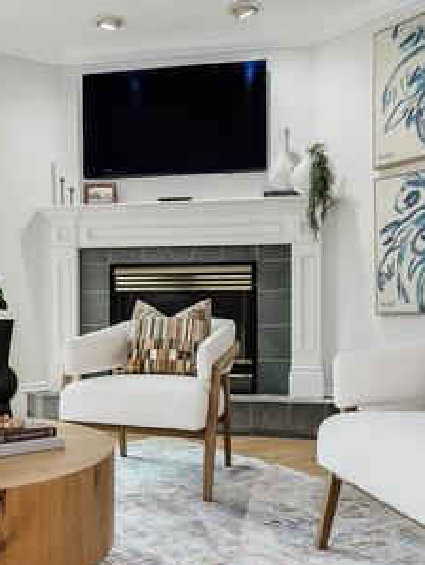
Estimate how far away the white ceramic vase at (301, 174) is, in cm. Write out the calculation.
Opposite edges: (307, 152), (303, 196)
Actual size ~ 27.3 cm
Size in the image = sqrt((307 - 303)**2 + (196 - 152)**2) = 44 px
Focal length ~ 650 px
Distance = focal length * actual size / size in the image = 650 * 27.3 / 44 = 403.3 cm
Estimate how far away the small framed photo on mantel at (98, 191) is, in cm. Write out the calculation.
Opposite edges: (84, 193), (116, 193)
Actual size ~ 22.3 cm
Size in the image = 116 - 84 = 32 px
Distance = focal length * actual size / size in the image = 650 * 22.3 / 32 = 453.0 cm
